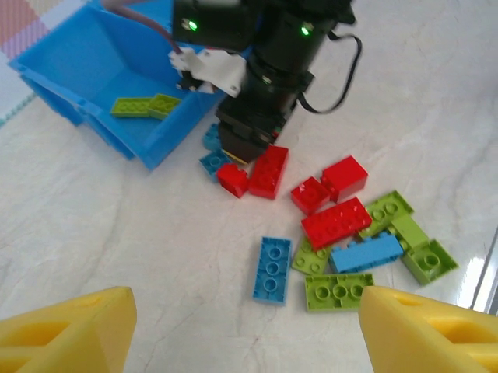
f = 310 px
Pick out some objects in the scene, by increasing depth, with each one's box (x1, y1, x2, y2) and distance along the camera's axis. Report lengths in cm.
- blue toy brick: [329, 232, 403, 273]; 28.5 cm
- green toy brick: [402, 240, 458, 284]; 28.7 cm
- green toy brick: [305, 274, 374, 312]; 28.8 cm
- green toy brick: [387, 214, 430, 252]; 28.8 cm
- red toy brick: [301, 197, 372, 251]; 30.3 cm
- blue toy brick: [253, 237, 292, 305]; 30.7 cm
- green toy brick: [292, 237, 331, 275]; 31.0 cm
- green toy brick: [359, 190, 413, 239]; 32.8 cm
- red toy brick: [321, 155, 368, 203]; 32.8 cm
- red toy brick: [291, 176, 330, 215]; 33.6 cm
- red toy brick: [216, 163, 249, 198]; 35.2 cm
- green toy brick: [149, 94, 181, 120]; 45.1 cm
- green toy brick: [111, 98, 152, 117]; 47.0 cm
- blue plastic bin: [10, 4, 223, 169]; 48.8 cm

